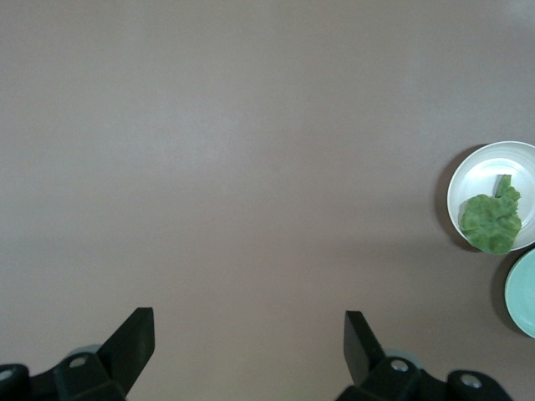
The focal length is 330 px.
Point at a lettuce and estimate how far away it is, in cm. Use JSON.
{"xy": [491, 223], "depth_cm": 57.6}
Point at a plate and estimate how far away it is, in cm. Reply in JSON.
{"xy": [512, 158], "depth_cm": 57.6}
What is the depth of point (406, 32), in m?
0.574
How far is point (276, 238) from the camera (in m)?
0.631
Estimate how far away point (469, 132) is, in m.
0.586
